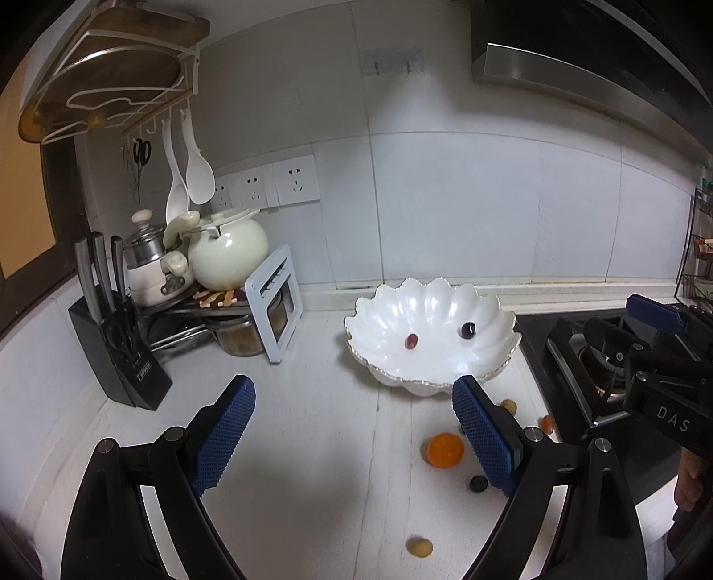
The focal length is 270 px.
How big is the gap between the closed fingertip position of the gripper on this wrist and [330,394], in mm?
299

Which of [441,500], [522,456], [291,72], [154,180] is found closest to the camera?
[522,456]

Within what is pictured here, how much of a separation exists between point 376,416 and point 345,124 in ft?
1.608

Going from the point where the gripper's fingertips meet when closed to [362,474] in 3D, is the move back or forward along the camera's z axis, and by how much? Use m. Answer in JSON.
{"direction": "forward", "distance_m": 0.155}

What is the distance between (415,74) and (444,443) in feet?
1.882

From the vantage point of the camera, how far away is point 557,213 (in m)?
0.437

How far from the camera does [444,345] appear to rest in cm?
46.1

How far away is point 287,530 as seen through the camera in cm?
22.3

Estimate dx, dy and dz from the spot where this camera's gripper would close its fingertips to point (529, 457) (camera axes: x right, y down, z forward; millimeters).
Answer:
(52, 10, -72)

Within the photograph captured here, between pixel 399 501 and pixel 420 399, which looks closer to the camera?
pixel 399 501

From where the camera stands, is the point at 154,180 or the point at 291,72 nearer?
the point at 291,72

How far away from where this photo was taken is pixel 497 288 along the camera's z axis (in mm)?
536

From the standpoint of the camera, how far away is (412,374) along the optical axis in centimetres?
41.2

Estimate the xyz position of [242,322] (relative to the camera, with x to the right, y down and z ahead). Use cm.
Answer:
(-19.2, 3.4, 44.6)

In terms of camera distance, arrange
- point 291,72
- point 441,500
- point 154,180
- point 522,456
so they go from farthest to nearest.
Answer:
point 154,180, point 291,72, point 441,500, point 522,456

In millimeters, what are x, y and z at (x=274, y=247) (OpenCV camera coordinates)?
(-173, -122, 573)

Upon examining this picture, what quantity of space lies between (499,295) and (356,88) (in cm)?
51.1

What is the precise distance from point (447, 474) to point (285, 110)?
0.636 meters

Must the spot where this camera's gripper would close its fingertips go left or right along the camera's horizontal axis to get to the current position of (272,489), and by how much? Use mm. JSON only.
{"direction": "left", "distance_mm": 100}

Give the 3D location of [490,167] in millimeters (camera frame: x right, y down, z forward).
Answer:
(258, -256, 424)

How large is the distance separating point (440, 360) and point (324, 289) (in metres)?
0.303

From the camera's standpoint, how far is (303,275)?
0.602 m

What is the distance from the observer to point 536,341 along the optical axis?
42.9 centimetres

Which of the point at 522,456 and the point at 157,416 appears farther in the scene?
the point at 157,416

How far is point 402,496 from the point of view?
253mm

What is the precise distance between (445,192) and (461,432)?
16.13 inches

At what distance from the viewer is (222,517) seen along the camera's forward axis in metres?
0.231
